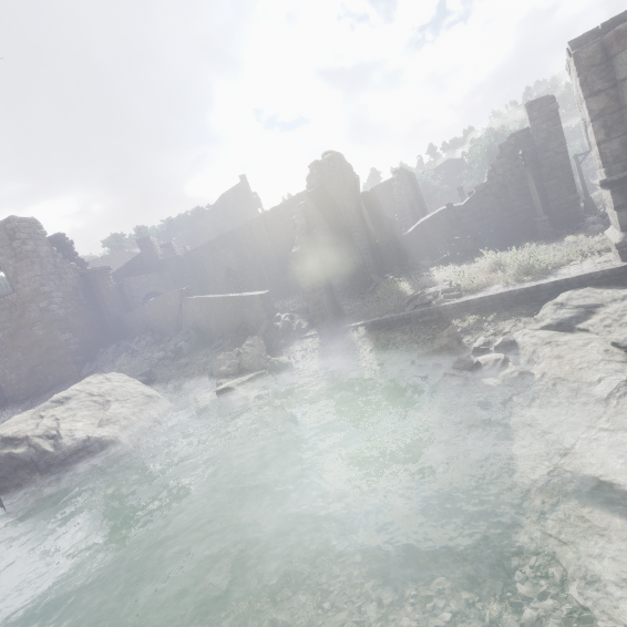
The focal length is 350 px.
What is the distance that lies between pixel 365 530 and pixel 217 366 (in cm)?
1050

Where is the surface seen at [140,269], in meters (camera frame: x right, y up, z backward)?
(-16.46, 4.25, -34.15)

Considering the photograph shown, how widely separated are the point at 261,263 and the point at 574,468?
981 inches

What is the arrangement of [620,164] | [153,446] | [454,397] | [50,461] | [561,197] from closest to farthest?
1. [454,397]
2. [620,164]
3. [50,461]
4. [153,446]
5. [561,197]

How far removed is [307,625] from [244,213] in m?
66.0

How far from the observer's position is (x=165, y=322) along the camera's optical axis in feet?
75.9

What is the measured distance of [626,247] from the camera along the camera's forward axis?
931 centimetres

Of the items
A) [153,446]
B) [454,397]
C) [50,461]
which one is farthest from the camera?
[153,446]

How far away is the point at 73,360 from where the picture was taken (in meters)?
24.4

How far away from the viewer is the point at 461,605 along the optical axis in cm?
481

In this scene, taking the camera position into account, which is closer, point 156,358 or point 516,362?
point 516,362

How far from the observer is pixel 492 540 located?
5.43 metres

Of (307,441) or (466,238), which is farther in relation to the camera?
(466,238)

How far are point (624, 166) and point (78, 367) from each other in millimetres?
29652

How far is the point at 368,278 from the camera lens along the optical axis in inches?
738

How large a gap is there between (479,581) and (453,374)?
419cm

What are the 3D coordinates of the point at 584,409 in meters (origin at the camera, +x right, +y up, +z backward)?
(4.71, -1.65, -6.08)

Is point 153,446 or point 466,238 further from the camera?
point 466,238

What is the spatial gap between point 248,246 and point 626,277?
2287 cm

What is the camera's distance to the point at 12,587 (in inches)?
350

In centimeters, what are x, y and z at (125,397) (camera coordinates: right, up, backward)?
(-728, -322, -1415)

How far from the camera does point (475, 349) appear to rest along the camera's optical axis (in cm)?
908

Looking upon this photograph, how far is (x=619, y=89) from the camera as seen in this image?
858 cm
